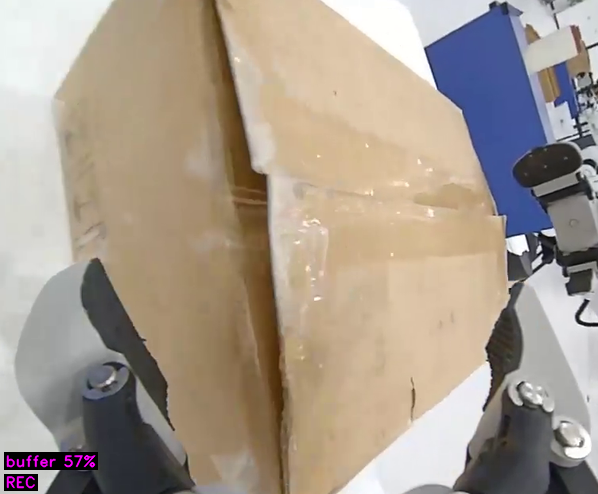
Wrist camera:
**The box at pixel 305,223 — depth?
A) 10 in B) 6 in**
B) 6 in

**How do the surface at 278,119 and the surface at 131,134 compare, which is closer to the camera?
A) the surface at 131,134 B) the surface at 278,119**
B) the surface at 278,119

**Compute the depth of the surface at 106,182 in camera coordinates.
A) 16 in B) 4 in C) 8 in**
C) 8 in

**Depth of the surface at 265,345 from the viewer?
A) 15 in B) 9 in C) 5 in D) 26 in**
C) 5 in

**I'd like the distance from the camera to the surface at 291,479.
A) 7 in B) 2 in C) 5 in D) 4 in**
C) 5 in

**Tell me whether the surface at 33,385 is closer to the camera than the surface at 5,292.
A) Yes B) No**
A) Yes

